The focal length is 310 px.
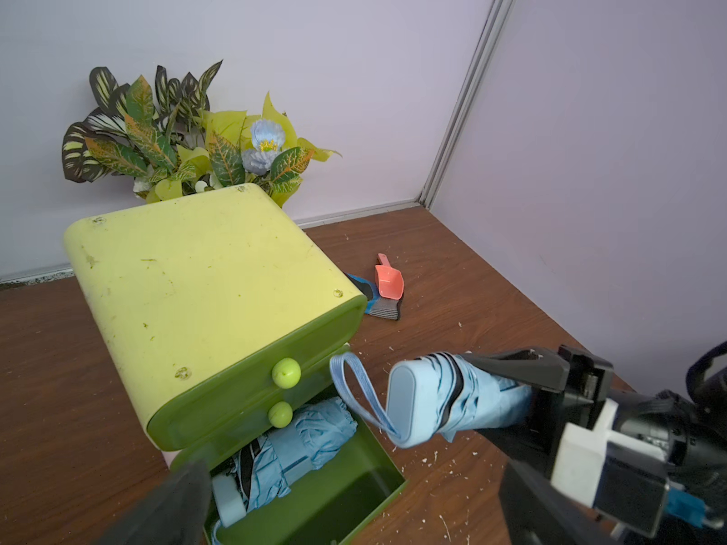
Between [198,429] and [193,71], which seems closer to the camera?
[198,429]

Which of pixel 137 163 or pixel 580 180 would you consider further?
pixel 580 180

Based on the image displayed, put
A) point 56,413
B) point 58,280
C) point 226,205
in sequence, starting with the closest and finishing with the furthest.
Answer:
point 226,205 → point 56,413 → point 58,280

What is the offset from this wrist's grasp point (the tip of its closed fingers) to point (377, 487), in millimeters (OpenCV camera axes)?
(21, 190, 269)

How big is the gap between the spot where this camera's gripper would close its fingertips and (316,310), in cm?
16.5

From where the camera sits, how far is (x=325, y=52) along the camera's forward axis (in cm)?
54.4

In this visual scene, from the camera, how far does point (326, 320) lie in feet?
0.833

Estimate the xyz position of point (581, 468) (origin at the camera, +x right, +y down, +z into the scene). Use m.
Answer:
(0.118, 0.100, 0.166)

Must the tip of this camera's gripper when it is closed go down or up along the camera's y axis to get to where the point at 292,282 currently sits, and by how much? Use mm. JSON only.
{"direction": "up", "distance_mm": 48}

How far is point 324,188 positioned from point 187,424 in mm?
588

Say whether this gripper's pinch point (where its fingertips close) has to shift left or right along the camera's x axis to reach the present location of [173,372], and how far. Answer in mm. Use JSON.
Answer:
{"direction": "left", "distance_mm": 118}

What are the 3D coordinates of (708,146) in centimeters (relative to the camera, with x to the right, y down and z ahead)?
(50.5, -17.3, 49.4)

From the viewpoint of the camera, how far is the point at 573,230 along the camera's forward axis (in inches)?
25.67

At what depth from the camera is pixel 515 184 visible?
723mm

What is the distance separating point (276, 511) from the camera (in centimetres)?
32.1

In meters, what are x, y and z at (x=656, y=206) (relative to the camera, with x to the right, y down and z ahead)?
(0.488, -0.102, 0.548)

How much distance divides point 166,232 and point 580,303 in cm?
75.0

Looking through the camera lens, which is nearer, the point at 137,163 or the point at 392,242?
the point at 137,163

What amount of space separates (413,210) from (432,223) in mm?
67

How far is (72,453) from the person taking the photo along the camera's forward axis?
0.317 meters

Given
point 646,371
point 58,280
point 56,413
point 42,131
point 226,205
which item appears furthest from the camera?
point 646,371

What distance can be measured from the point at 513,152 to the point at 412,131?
23.0 centimetres

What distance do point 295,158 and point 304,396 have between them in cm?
25.9

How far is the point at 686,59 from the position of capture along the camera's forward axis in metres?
0.496

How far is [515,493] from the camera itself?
0.256 feet

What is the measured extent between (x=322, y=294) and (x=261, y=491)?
0.664 ft

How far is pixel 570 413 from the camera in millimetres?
227
